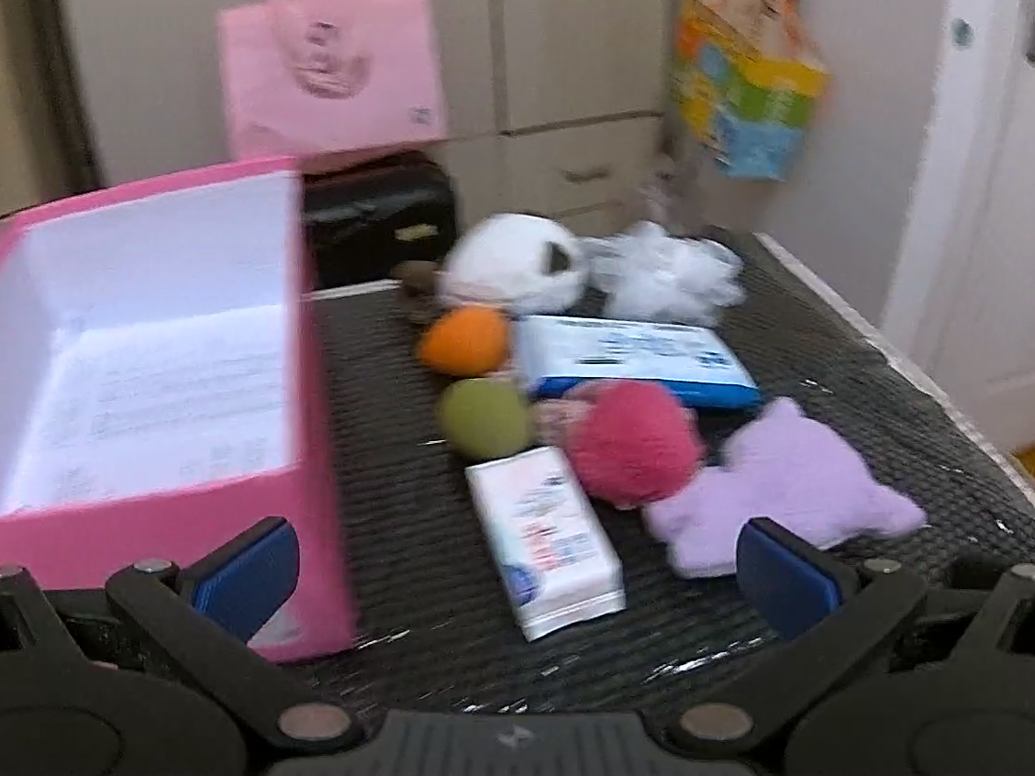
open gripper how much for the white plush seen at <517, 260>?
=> 8.5 cm.
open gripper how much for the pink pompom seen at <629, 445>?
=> 6.1 cm.
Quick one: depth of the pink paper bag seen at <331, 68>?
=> 90.2 cm.
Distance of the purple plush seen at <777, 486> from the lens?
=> 27.5 cm.
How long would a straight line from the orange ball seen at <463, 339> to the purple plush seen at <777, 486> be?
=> 18.7 cm.
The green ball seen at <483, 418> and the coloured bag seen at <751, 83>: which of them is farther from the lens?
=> The coloured bag.
